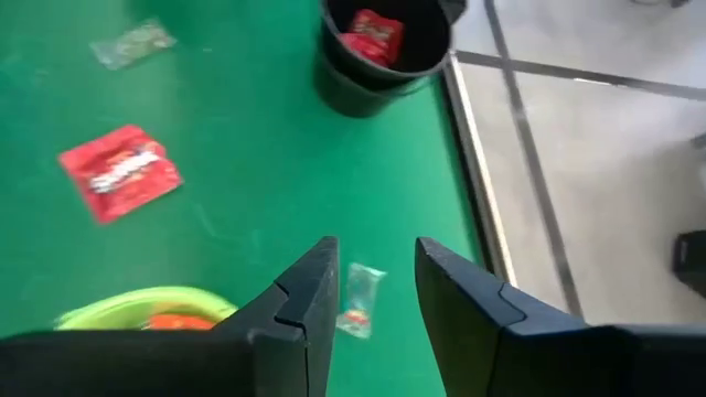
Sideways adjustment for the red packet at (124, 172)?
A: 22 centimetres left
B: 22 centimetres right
A
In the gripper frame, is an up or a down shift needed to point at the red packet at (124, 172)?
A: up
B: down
B
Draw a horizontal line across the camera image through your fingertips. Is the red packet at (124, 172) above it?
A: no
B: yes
B
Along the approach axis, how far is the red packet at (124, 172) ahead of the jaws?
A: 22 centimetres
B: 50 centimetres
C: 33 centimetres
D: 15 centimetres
A
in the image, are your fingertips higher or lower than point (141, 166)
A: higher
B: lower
B
